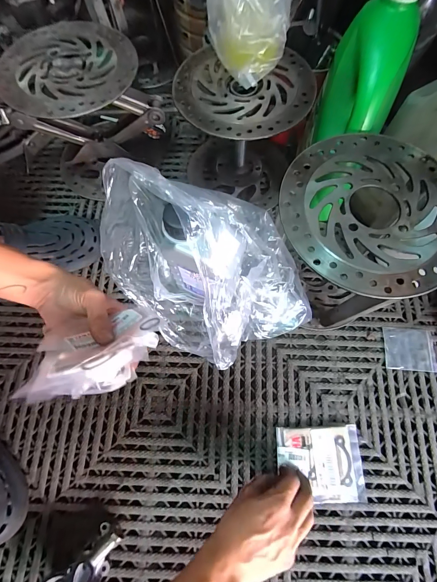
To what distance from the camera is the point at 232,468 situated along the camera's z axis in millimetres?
438

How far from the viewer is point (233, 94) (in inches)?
16.72

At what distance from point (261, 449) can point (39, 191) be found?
0.663 m

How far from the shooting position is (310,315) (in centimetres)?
45.8

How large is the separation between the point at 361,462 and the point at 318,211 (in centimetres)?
38.9

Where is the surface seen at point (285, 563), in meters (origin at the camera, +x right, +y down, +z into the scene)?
(0.079, 0.317, 0.335)

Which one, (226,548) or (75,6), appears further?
(75,6)

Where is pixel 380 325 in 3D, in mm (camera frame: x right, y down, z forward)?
(291, 62, 500)

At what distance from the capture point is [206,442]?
44.8 cm

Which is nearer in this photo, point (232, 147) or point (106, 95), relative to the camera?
point (106, 95)

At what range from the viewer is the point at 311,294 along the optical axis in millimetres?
524

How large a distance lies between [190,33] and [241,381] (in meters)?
0.687

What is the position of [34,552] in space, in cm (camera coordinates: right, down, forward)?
(-25.8, 36.8, 41.6)

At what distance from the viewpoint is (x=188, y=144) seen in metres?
0.640

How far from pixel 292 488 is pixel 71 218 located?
558 mm

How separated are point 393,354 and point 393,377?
0.037 m

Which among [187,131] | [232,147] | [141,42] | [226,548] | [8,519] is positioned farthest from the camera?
[141,42]

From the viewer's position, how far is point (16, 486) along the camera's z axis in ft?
1.381

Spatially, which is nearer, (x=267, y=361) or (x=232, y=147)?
(x=267, y=361)

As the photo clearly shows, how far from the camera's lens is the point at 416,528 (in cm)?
41.1

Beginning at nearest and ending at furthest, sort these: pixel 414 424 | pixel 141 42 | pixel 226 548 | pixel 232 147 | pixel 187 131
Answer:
pixel 226 548
pixel 414 424
pixel 232 147
pixel 187 131
pixel 141 42

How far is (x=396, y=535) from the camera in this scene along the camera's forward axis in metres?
0.410

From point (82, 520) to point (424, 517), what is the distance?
50.0 centimetres
